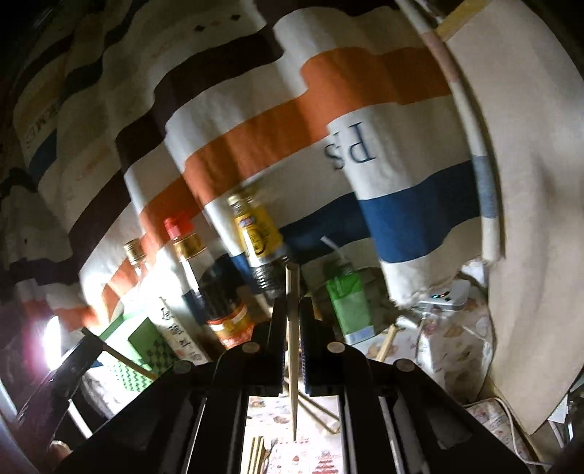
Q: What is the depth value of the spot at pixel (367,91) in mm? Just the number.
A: 145
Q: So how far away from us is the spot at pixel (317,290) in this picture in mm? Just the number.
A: 316
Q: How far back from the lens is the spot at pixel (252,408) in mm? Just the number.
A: 305
